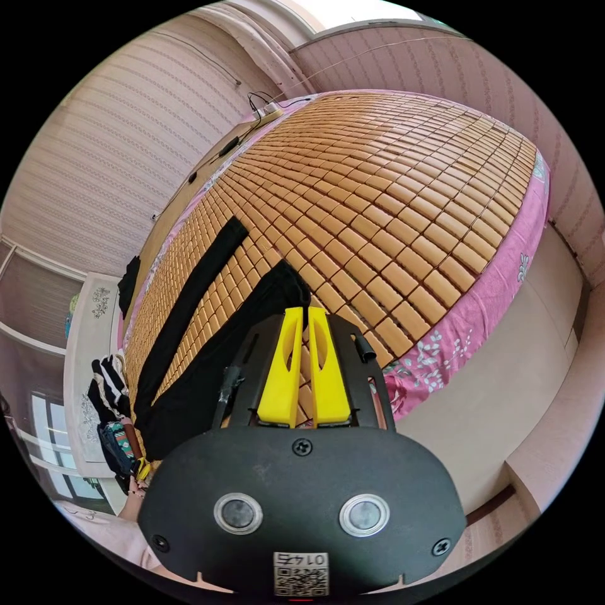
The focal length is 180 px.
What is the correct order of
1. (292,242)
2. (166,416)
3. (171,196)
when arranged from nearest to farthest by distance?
(292,242)
(166,416)
(171,196)

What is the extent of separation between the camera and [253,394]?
0.064 metres

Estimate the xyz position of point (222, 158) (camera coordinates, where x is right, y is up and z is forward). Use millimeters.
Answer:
(-456, 828, 713)

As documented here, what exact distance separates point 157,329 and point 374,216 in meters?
0.755

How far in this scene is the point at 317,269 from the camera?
244 mm

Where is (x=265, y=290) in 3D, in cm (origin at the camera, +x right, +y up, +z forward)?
(-6.2, 2.8, 27.7)

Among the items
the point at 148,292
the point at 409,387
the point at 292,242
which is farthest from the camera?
the point at 148,292

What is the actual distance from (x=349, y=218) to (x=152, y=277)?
1.033 metres

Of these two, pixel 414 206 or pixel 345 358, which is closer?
pixel 345 358

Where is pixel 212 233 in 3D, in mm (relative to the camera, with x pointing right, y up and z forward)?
(-266, 214, 446)

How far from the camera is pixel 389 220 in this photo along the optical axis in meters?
0.205

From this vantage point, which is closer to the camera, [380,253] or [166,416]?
[380,253]

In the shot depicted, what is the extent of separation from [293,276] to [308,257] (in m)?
0.036

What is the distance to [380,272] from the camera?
20.0 cm

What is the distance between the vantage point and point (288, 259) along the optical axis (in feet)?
0.892

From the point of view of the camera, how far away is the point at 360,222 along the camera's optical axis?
0.225 meters

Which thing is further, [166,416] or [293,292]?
[166,416]

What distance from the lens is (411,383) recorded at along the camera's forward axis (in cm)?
16.6

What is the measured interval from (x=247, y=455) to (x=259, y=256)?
30.8 centimetres

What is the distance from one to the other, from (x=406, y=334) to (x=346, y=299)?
82 millimetres

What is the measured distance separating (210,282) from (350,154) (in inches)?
15.87

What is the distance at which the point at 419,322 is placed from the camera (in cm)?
16.6

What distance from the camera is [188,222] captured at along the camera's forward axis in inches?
24.19
